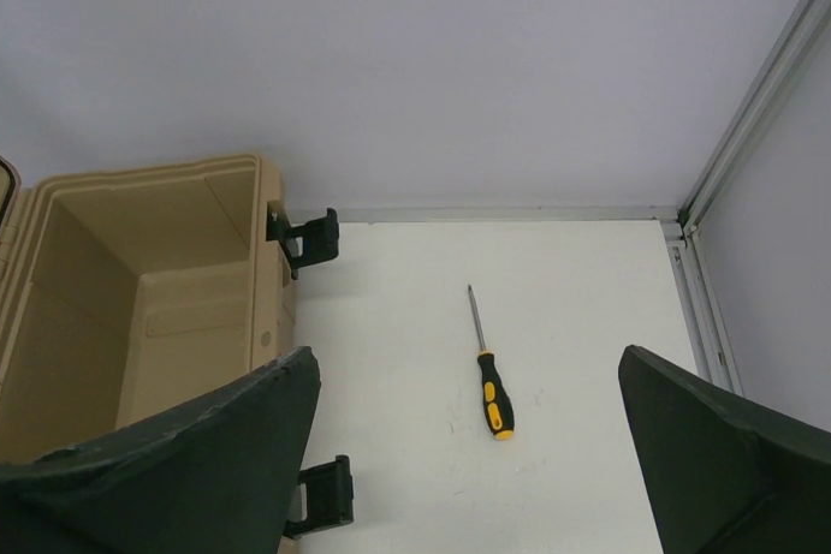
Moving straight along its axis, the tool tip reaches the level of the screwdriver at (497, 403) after 18.0 cm.
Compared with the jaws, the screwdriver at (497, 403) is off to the right.
